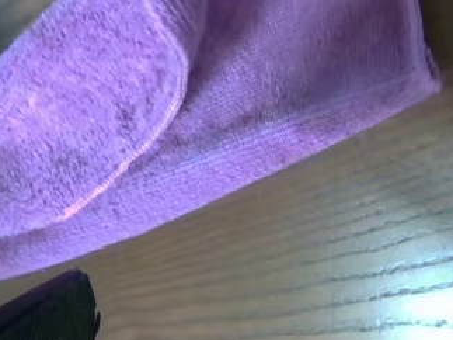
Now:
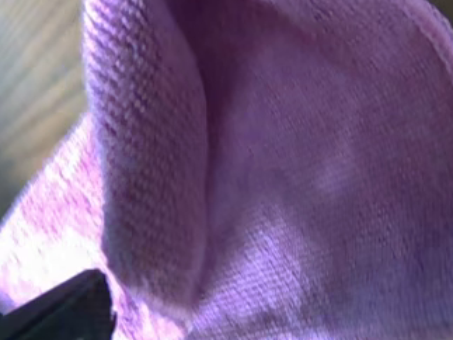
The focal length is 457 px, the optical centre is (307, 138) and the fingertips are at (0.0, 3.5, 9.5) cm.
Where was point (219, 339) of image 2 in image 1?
[204, 139]
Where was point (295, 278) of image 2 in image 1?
[267, 89]
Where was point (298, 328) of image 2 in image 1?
[272, 116]
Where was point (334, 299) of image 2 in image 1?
[300, 94]
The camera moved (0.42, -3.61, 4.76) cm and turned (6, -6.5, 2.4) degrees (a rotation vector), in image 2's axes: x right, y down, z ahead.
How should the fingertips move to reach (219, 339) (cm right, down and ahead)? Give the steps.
In image 1: (204, 139)
Lens distortion: small
With the camera's turn undone = (204, 139) rotated by (-6, 6.5, -2.4) degrees = (258, 190)
Parallax in y = 190 - 339 = -149 px
Pixels from centre = 190 - 138 = 52 px
Depth = (focal length * move down - pixels from centre * move ahead) / parallax = (457 * (-3.61) - 52 * 4.76) / (-149) = (-1649.77 - 247.52) / (-149) = -1897.29 / (-149) = 12.7 cm
Right of the camera = (x - centre x) * depth / focal length = (219 - 307) * 12.7 / 457 = -2.4 cm
Down from the camera = (y - centre y) * depth / focal length = (339 - 138) * 12.7 / 457 = 5.6 cm
From the fingertips = (right, down, depth) - fingertips = (-2.4, 5.6, 12.7) - (0.0, 3.5, 9.5) = (-2.4, 2.1, 3.2) cm
Between the fingers? no
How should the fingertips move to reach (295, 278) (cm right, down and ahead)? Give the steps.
In image 1: (267, 89)
Lens distortion: small
With the camera's turn undone = (267, 89) rotated by (-6, 6.5, -2.4) degrees = (318, 138)
Parallax in y = 138 - 278 = -140 px
Pixels from centre = 138 - 138 = 0 px
Depth = (focal length * move down - pixels from centre * move ahead) / parallax = (457 * (-3.61) - 0 * 4.76) / (-140) = (-1649.77 - 0) / (-140) = -1649.77 / (-140) = 11.8 cm
Right of the camera = (x - centre x) * depth / focal length = (295 - 307) * 11.8 / 457 = -0.3 cm
Down from the camera = (y - centre y) * depth / focal length = (278 - 138) * 11.8 / 457 = 3.6 cm
From the fingertips = (right, down, depth) - fingertips = (-0.3, 3.6, 11.8) - (0.0, 3.5, 9.5) = (-0.3, 0.1, 2.3) cm
Between the fingers? no
